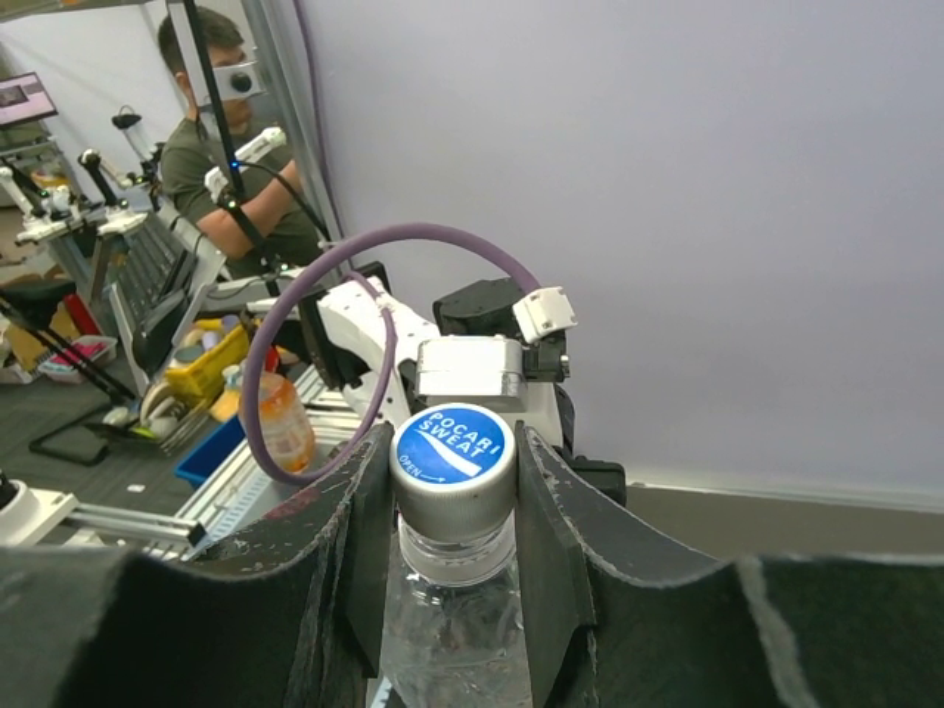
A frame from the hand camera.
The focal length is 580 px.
Is the bottle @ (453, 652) down or up from the cap @ (453, 450), going by the image? down
Is the measured width of the cap @ (453, 450) below 60 millimeters? Yes or no? yes
